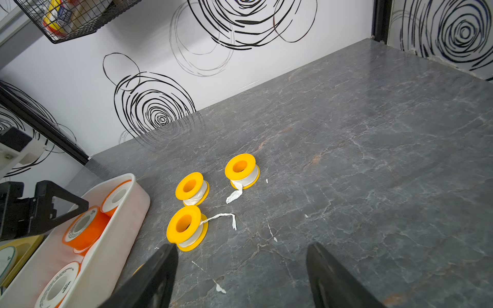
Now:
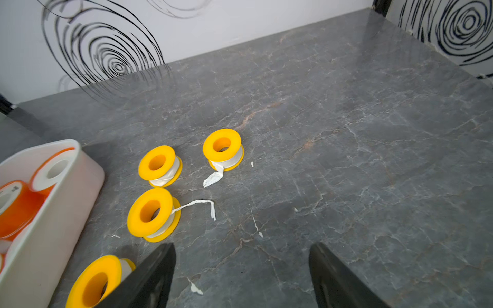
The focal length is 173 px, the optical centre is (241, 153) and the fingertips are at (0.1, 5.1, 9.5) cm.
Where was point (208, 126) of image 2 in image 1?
[230, 154]
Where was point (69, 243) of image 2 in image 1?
[123, 254]
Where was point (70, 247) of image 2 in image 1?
[124, 257]
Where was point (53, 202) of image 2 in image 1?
[115, 220]
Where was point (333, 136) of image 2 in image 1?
[339, 149]
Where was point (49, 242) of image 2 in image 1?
[111, 250]
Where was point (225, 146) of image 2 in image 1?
[242, 168]
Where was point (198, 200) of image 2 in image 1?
[221, 213]
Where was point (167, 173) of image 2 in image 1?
[196, 193]
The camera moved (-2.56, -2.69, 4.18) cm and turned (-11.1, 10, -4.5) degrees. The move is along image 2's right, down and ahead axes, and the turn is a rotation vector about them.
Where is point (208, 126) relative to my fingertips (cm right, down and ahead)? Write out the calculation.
In image 1: (230, 154)
Lens distortion: small
Without the rotation = (230, 154) rotated by (11.1, -10, 4.5) degrees = (200, 117)
Parallax in y = 117 - 126 = -9 px, too small to triangulate
Estimated depth ~ 31.7 cm
Right of the camera ~ -6.1 cm
Down from the camera ~ -4.6 cm
From the fingertips = (right, down, depth) - fingertips = (-6.1, -4.6, 31.7) - (0.1, 5.1, 9.5) = (-6.2, -9.7, 22.2) cm
If I closed now, would that point be between the fingertips? no
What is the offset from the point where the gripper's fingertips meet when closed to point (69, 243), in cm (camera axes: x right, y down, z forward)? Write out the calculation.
In image 1: (123, 254)
Lens distortion: small, but non-square pixels can throw off triangulation
Estimated depth ~ 22.1 cm
Right of the camera ~ -22.1 cm
Down from the camera ~ 10.8 cm
From the fingertips = (right, down, depth) - fingertips = (-22.1, 10.8, 22.1) - (0.1, 5.1, 9.5) = (-22.2, 5.7, 12.6) cm
If I closed now, would that point be between the fingertips? no
